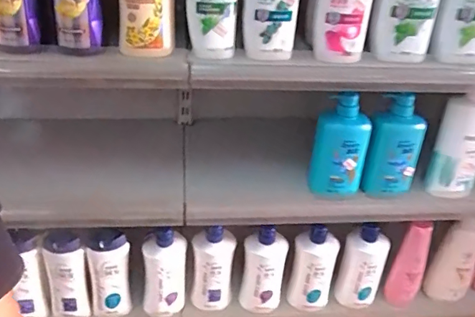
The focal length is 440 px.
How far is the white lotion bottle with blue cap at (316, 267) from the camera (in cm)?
97.4
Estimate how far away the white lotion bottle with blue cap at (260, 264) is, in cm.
95.6
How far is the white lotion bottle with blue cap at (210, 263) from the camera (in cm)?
94.1
